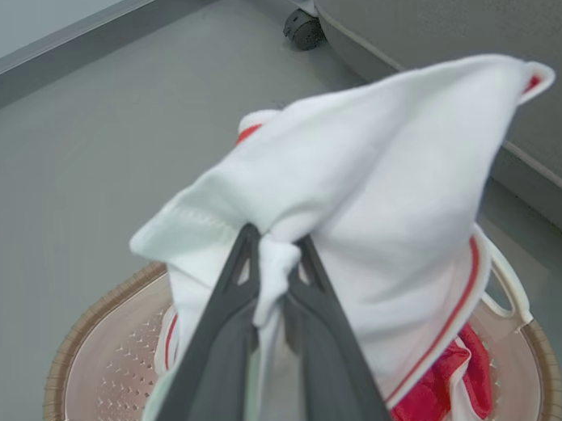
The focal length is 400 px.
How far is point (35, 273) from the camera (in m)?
0.454
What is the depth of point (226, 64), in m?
0.607
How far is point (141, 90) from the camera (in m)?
0.588
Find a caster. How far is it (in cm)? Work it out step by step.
Pixel: (303, 31)
Edges: (289, 15), (318, 45)
Apparent size = sqrt((318 - 289)^2 + (45 - 15)^2) = 42 px
Physical size: about 6.5 cm
Distance = focal length * physical size / apparent size = 400 * 6.5 / 42 = 61.9 cm
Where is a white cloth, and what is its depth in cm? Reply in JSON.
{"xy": [357, 170], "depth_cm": 9.2}
